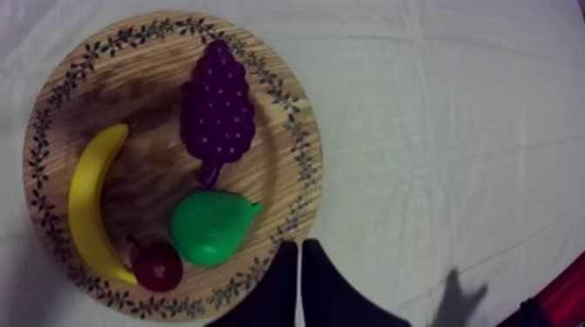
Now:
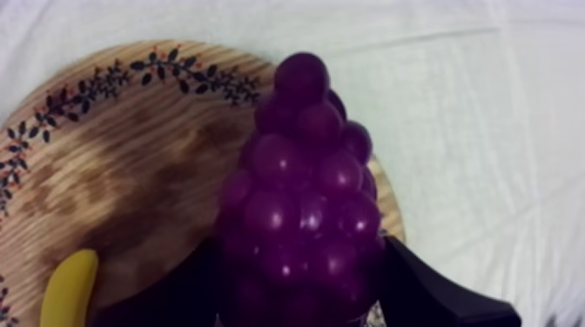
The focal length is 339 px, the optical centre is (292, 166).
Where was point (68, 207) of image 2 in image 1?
[113, 99]
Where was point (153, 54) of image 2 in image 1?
[189, 19]
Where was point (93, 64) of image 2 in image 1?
[152, 17]
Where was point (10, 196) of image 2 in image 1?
[74, 86]
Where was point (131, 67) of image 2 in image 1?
[175, 24]
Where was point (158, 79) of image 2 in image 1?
[189, 33]
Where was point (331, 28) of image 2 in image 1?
[294, 23]
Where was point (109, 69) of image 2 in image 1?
[161, 22]
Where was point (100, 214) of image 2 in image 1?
[135, 105]
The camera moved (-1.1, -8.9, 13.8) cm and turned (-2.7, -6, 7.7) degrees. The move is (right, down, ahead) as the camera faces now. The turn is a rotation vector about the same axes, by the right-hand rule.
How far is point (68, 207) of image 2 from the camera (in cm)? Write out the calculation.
Match in image 1: (113, 99)
Lens distortion: too large to triangulate
Depth: about 18.5 cm
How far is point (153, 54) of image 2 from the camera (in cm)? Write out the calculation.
Match in image 1: (189, 19)
Lens distortion: too large to triangulate
Depth: about 18.6 cm
